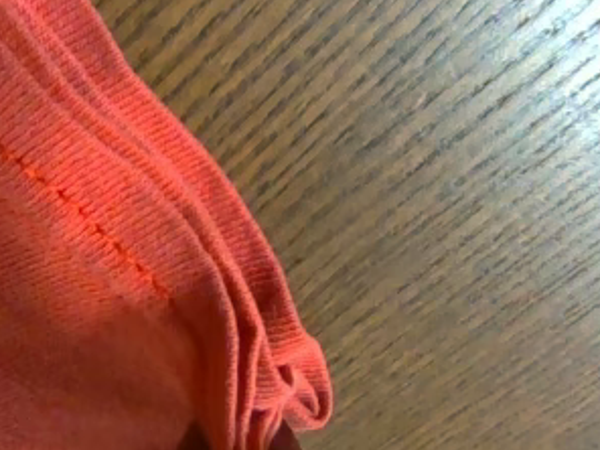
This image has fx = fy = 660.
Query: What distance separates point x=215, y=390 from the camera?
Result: About 9.1 cm.
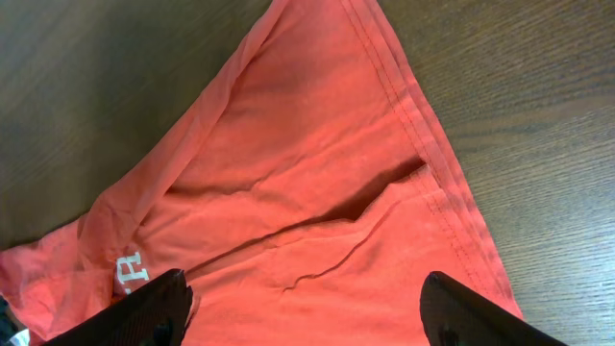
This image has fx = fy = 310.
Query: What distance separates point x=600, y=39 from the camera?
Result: About 17.8 cm.
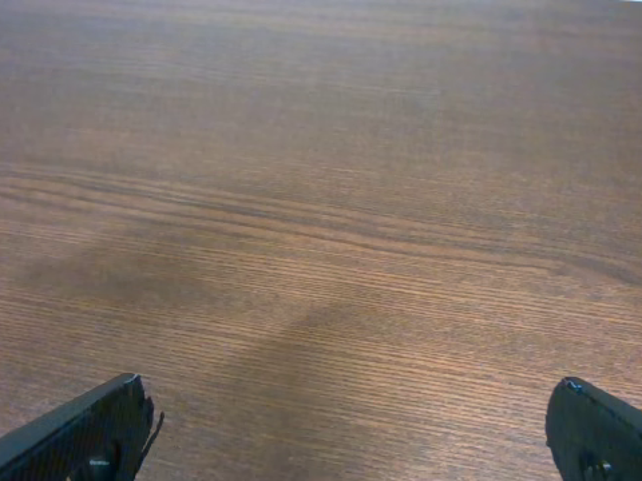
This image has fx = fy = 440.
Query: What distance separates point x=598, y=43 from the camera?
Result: About 42.4 cm.
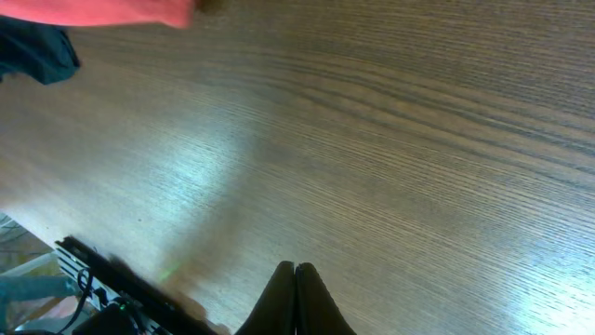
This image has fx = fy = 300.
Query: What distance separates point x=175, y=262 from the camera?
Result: About 38.3 cm.
